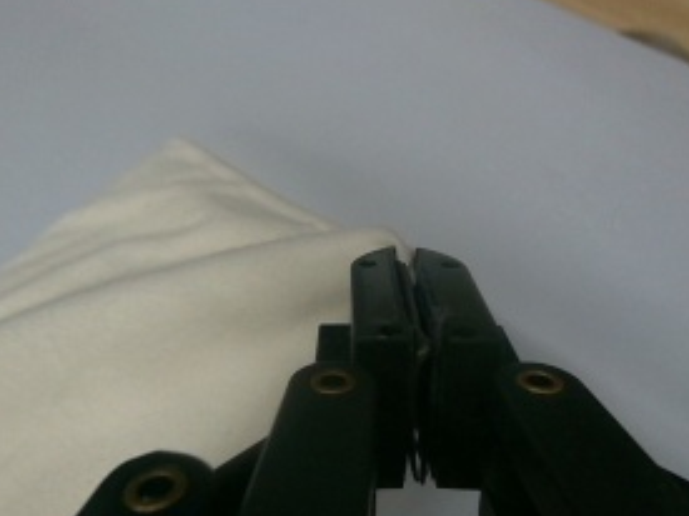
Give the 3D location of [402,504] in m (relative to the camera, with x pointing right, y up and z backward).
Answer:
(0.016, -0.069, -0.150)

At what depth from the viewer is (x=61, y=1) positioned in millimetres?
255

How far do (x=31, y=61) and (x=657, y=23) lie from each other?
0.966 ft

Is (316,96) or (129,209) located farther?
(316,96)

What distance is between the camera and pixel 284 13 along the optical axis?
0.25m

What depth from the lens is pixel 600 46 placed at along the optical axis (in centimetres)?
23.6

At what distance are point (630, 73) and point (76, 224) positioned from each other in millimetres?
227

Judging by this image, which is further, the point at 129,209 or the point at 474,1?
the point at 474,1

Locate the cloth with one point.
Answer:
(68, 381)

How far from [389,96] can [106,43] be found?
12.7cm

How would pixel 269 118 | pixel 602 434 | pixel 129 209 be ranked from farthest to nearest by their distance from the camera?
pixel 269 118, pixel 129 209, pixel 602 434

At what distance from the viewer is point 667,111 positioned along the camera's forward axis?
21.7 cm

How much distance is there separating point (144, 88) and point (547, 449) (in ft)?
0.71

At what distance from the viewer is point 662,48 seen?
0.854 feet

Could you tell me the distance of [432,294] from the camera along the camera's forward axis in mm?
91

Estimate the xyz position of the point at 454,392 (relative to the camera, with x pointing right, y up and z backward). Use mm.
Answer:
(16, -19, -77)

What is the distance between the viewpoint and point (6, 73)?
0.23m

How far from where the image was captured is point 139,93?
8.87 inches
